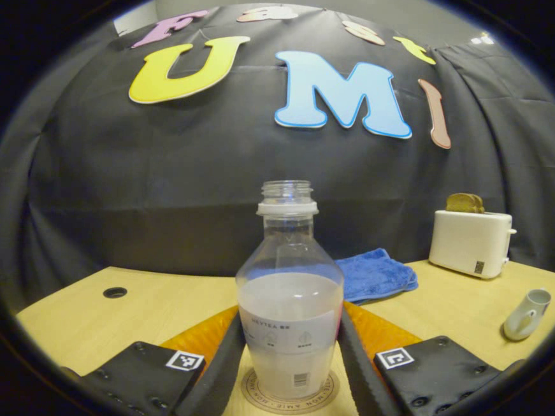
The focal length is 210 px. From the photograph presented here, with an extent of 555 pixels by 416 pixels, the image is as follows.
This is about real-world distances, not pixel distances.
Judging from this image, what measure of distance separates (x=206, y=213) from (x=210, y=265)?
138mm

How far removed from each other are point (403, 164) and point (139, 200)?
26.62 inches

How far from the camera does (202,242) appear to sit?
42.5 centimetres

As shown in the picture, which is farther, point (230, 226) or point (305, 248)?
point (230, 226)

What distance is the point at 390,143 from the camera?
45.7cm

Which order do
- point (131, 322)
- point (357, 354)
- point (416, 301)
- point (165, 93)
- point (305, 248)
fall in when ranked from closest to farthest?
1. point (357, 354)
2. point (305, 248)
3. point (131, 322)
4. point (416, 301)
5. point (165, 93)

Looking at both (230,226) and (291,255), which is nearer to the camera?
(291,255)

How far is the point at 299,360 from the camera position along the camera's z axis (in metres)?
0.086

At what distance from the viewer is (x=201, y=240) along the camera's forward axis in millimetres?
425

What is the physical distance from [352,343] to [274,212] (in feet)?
0.294

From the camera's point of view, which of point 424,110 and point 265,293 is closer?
point 265,293

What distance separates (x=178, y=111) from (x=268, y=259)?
1.589 ft

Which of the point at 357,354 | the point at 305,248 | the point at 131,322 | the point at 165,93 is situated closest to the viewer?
the point at 357,354

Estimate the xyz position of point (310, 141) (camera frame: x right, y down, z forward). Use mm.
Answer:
(74, -172, 438)

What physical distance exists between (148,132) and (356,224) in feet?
1.873

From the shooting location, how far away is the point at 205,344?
78mm

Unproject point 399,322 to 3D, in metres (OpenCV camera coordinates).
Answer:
(0.182, 0.194, 0.220)

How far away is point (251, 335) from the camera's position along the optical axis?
9.4 centimetres

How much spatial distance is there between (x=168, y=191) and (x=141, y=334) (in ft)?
1.096

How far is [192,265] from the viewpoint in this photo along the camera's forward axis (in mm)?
428

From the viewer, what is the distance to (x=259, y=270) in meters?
0.102

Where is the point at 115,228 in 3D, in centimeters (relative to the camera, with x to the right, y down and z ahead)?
(-41.8, 5.3, 39.7)

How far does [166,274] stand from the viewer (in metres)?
0.424
